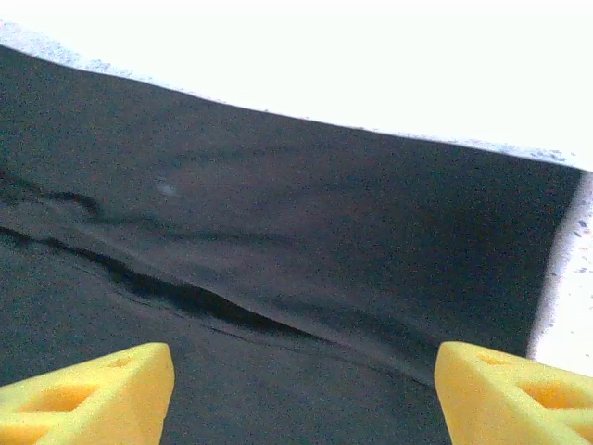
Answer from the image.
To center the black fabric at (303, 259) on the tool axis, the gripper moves 1 millimetre right and 36 millimetres down.
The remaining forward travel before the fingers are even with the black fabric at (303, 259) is 109 millimetres.
